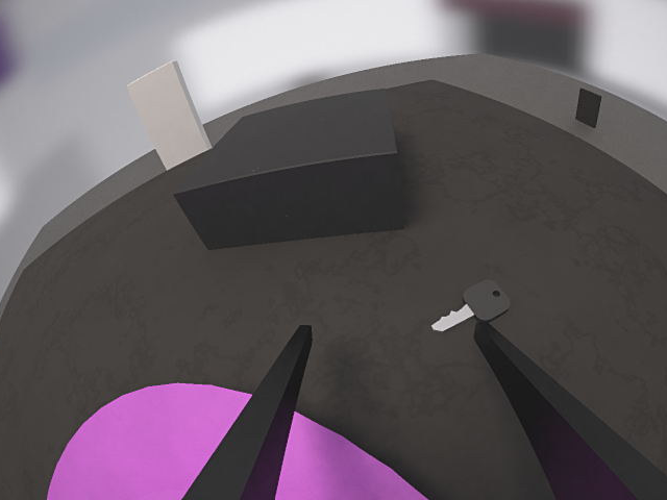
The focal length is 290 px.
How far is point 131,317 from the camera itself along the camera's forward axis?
177 millimetres

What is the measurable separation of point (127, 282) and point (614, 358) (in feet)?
1.088

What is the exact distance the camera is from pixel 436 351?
0.117m

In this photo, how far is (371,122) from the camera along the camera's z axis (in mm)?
174

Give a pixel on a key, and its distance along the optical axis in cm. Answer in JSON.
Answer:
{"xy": [476, 306], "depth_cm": 12.3}

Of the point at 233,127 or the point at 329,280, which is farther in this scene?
the point at 233,127

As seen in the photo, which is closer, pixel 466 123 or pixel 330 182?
pixel 330 182

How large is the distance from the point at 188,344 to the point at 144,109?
1.269 meters

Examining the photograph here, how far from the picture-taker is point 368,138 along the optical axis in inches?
6.17

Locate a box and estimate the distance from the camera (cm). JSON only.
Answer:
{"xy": [298, 174], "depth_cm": 15.4}

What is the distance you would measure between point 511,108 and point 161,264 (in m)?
0.413

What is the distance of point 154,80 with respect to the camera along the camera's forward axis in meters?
0.910

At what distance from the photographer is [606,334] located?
92 millimetres

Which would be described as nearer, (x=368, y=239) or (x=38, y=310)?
(x=368, y=239)

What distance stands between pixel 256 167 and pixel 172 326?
0.112 meters

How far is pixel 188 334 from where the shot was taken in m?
0.155

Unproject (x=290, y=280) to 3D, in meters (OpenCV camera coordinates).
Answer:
(-0.025, 0.018, 0.168)

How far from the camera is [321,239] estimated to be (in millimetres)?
187

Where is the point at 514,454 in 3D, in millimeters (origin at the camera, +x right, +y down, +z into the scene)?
(66, 79, 76)
